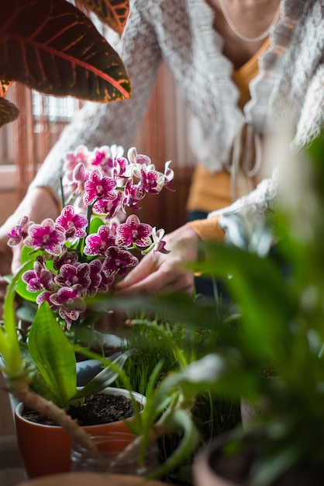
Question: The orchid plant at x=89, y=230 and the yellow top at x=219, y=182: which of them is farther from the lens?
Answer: The yellow top

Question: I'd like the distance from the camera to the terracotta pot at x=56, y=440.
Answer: Roughly 0.96 m

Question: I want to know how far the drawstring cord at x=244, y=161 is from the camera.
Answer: Roughly 1.68 m

